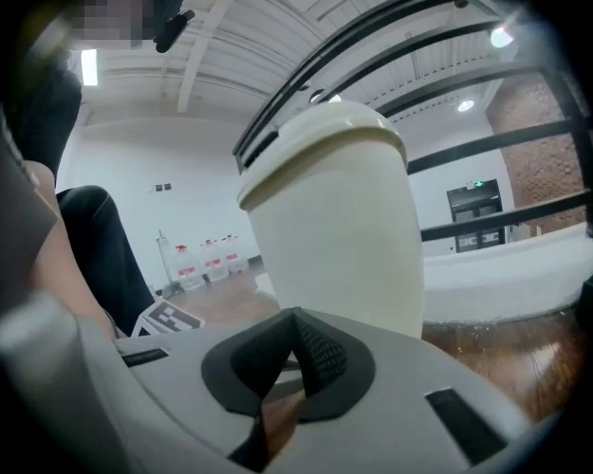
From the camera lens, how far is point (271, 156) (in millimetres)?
134

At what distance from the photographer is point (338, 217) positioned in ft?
0.389

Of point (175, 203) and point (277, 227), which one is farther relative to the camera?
point (175, 203)

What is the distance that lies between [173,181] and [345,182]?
8.618 ft

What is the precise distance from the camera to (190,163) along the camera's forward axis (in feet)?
6.160

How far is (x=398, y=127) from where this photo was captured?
3.994 metres

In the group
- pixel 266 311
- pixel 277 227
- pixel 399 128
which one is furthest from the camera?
pixel 399 128

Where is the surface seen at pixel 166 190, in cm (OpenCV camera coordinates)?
(-194.2, -69.7, 163.1)

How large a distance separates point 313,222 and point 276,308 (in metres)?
0.685

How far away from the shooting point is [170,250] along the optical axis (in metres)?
1.598

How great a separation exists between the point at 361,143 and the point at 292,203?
0.278ft

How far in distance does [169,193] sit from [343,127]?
2544mm

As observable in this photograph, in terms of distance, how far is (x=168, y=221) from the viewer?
1625mm

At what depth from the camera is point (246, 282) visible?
4.428 feet

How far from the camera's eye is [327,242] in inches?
5.05

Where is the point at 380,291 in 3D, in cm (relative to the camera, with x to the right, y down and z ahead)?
(7.8, 5.0, 11.6)

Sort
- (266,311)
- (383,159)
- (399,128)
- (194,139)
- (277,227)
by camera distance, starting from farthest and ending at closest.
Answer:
(399,128) > (194,139) > (266,311) > (277,227) > (383,159)

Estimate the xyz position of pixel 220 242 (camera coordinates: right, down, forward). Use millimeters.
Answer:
(-1136, 81, 1989)

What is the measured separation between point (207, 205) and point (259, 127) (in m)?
1.759

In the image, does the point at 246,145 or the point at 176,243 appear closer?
the point at 246,145

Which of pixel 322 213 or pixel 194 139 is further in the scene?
pixel 194 139

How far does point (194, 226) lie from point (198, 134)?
5.778ft

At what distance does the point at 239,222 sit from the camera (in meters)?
2.328
